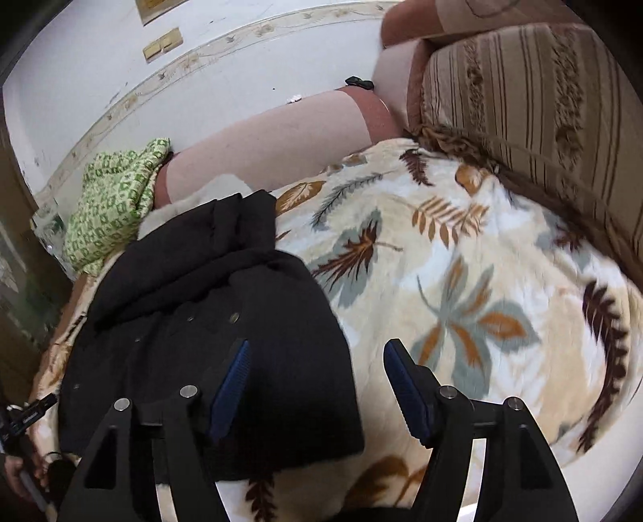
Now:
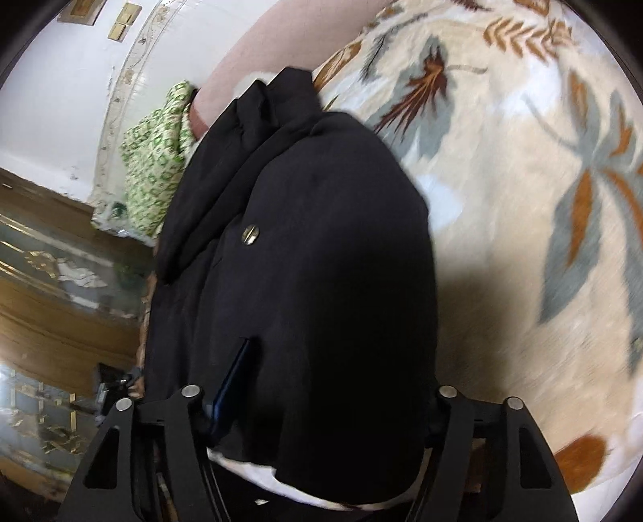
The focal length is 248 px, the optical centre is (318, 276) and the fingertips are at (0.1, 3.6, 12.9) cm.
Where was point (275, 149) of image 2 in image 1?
[240, 263]
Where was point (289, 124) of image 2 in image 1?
[255, 249]
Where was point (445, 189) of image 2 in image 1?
[351, 328]
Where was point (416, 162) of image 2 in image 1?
[337, 307]
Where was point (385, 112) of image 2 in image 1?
[323, 262]
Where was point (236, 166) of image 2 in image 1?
[202, 261]
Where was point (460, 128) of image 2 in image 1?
[370, 291]
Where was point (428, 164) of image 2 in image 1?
[344, 310]
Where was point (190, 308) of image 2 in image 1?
[134, 363]
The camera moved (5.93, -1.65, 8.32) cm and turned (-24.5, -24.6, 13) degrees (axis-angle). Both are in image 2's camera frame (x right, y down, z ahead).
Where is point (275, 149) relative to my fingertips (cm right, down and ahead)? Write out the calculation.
In image 1: (240, 263)
Lens distortion: large, but it has little effect on this depth
Corrected for the turn = (240, 263) rotated by (24.5, 24.6, -13) degrees = (333, 157)
Shift in x = 333 - 275 = 58 px
Pixels from centre = 333 - 318 = 15 px
Depth = (focal length · move right - pixels from centre · move ahead) / shift = (248 · 5.93 - 15 · 8.32) / 58 = (1470.64 - 124.8) / 58 = 1345.84 / 58 = 23.2 cm
Right of the camera ≈ -4.4 cm
Down from the camera ≈ -13.4 cm
From the fingertips = (right, down, depth) - fingertips = (-4.4, -13.4, 23.2) - (0.1, 3.6, 12.9) = (-4.5, -17.0, 10.3) cm
Would closing now pinch that exact spot? no
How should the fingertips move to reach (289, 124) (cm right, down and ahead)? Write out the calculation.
In image 1: (255, 249)
Lens distortion: large, but it has little effect on this depth
Corrected for the turn = (255, 249) rotated by (24.5, 24.6, -13) degrees = (344, 135)
Shift in x = 344 - 289 = 55 px
Pixels from centre = 344 - 318 = 26 px
Depth = (focal length · move right - pixels from centre · move ahead) / shift = (248 · 5.93 - 26 · 8.32) / 55 = (1470.64 - 216.32) / 55 = 1254.32 / 55 = 22.8 cm
Right of the camera ≈ -3.0 cm
Down from the camera ≈ -16.3 cm
From the fingertips = (right, down, depth) - fingertips = (-3.0, -16.3, 22.8) - (0.1, 3.6, 12.9) = (-3.1, -19.9, 9.9) cm
Would closing now pinch that exact spot? no
